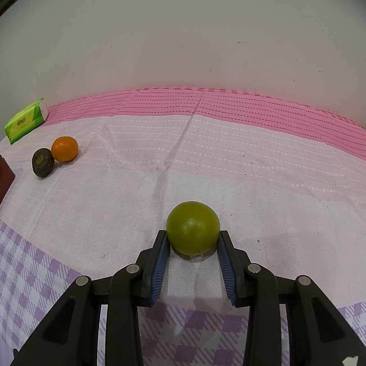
### What's the range from the camera to the smooth yellow-green round fruit at (192, 227)? (Unit: millimeters)
Looks like 101 millimetres.

### distance camera the spot at pixel (172, 204)
(Unit: millimeters)
147 millimetres.

### Would you say the dimpled orange mandarin at (64, 148) sits under 120 millimetres away from the camera?
no

### Which of the two, the spot at pixel (97, 243) or the spot at pixel (62, 181), is further from the camera?
Probably the spot at pixel (62, 181).

### From this vantage point, how far off is the spot at pixel (191, 114)? (Unit: millimeters)
Roughly 260 millimetres from the viewpoint.

### Give me the range from the camera to the spot at pixel (136, 198). (Unit: millimeters)
It's about 154 millimetres away.

### Under 640 millimetres from the camera, the spot at pixel (209, 111)?
yes

